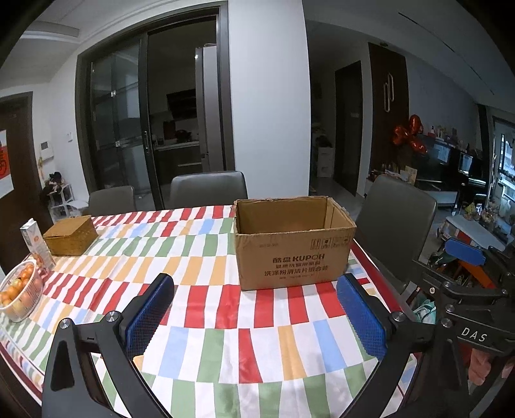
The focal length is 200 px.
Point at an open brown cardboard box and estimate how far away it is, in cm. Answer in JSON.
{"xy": [291, 248], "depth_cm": 35.2}
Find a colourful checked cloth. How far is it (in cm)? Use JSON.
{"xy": [209, 338], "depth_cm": 30.4}
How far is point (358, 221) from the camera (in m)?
0.906
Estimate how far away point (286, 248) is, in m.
0.352
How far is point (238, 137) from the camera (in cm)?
138.8
